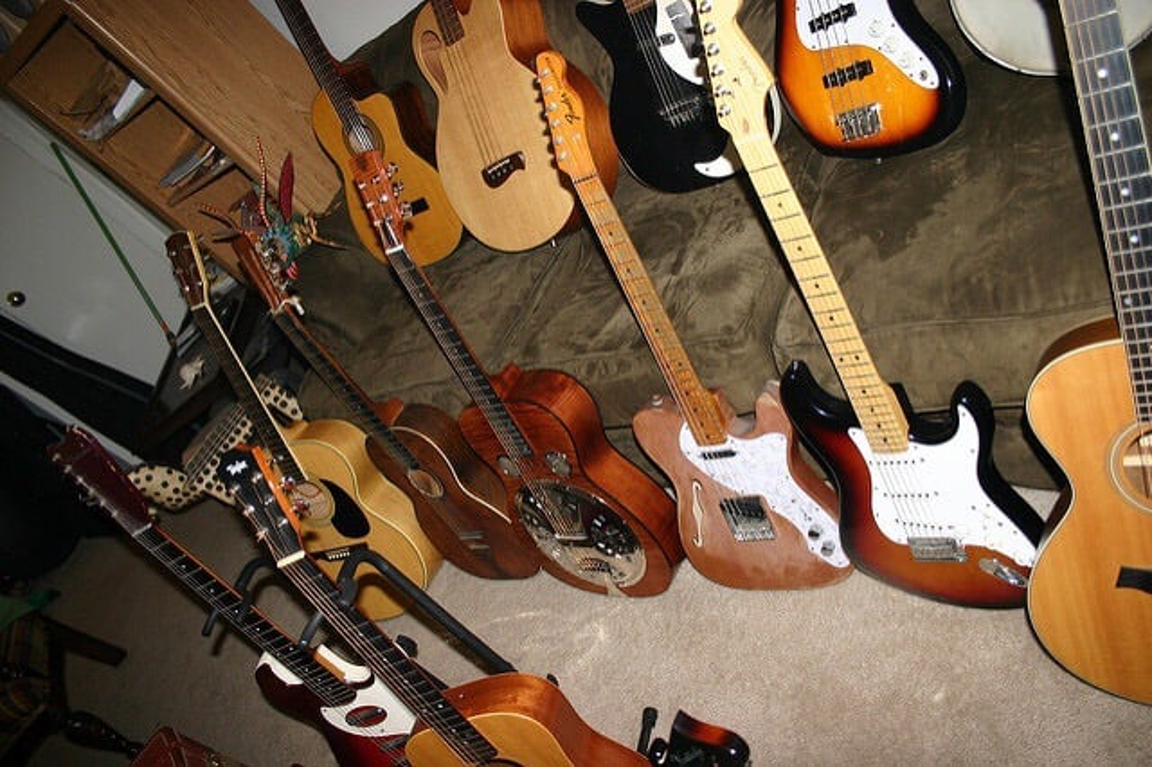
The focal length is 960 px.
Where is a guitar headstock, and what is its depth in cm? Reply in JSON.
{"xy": [564, 116], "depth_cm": 136.3}
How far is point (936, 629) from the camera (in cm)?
147.2
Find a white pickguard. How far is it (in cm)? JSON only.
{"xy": [940, 494], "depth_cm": 134.4}
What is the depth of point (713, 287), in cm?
166.1
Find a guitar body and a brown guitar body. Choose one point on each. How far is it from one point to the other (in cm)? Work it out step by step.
Guitar body: at (929, 490), depth ~ 135.3 cm
Brown guitar body: at (582, 472), depth ~ 162.5 cm
Difference across the image ~ 48.5 cm
Depth difference = 162.5 - 135.3 = 27.2 cm
Total distance = sqrt(difference across the image**2 + depth difference**2) = sqrt(48.5**2 + 27.2**2) = 55.6 cm
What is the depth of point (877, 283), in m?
1.46
